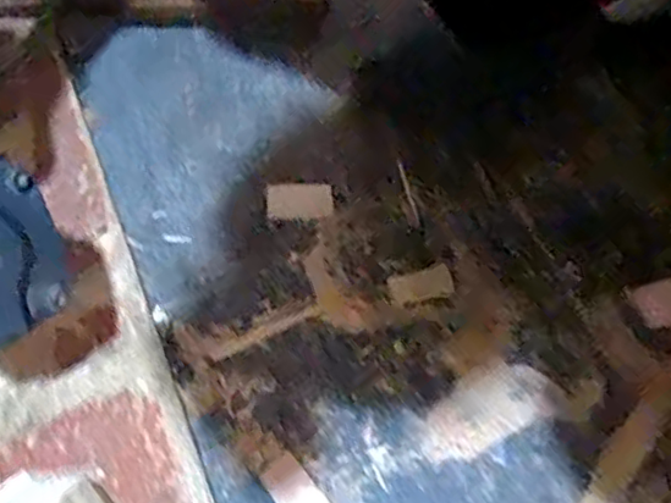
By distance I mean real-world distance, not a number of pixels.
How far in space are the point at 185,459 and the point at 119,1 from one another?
0.388m

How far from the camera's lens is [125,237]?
0.503 meters

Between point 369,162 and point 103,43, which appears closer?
point 369,162

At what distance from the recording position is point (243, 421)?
0.463m

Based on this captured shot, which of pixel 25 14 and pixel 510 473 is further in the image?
pixel 25 14

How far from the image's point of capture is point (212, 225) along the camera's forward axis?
0.524m

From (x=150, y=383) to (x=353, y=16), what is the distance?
12.81 inches

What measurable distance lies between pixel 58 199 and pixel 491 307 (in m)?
0.301

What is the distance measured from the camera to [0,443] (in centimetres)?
43.6

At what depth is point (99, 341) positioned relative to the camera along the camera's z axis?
46.8 centimetres

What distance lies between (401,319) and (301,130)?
16.2 centimetres

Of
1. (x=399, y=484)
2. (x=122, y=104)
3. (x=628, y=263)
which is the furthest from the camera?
(x=122, y=104)

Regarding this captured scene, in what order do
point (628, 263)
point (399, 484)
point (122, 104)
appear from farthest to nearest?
point (122, 104), point (628, 263), point (399, 484)

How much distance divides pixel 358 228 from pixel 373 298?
0.167 feet

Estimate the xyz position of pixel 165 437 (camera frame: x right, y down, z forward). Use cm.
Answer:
(-10.0, 10.9, 44.1)

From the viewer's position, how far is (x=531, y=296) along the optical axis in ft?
1.645

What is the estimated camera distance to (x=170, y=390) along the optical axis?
45.6cm

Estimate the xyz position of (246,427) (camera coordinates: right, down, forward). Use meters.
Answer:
(-0.055, 0.108, 0.462)

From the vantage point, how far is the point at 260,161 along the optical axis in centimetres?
54.7

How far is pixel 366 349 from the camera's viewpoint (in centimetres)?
48.6

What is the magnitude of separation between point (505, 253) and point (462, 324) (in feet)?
0.186

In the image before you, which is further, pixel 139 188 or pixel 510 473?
pixel 139 188

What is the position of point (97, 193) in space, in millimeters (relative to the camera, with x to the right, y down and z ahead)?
(-167, -41, 516)
